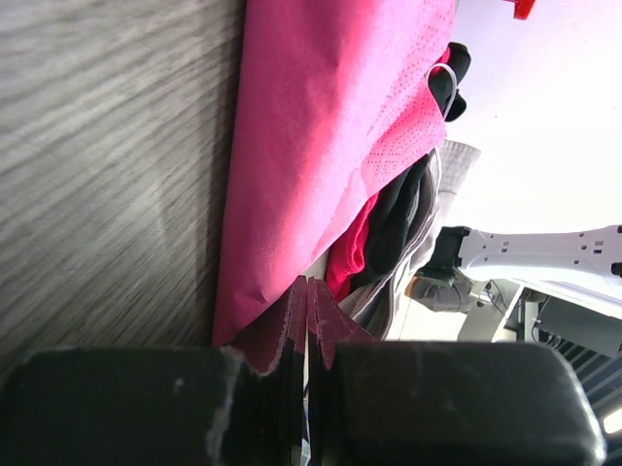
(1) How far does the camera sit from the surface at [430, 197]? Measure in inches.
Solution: 10.7 in
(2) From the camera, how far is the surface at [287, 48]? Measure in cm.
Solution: 6.6 cm
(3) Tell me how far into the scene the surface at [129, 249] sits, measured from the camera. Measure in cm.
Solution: 6.1 cm
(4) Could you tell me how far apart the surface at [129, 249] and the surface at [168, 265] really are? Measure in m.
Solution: 0.013 m
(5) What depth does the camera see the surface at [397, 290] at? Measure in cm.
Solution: 27.5 cm
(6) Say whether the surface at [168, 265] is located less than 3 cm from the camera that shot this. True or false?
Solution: false
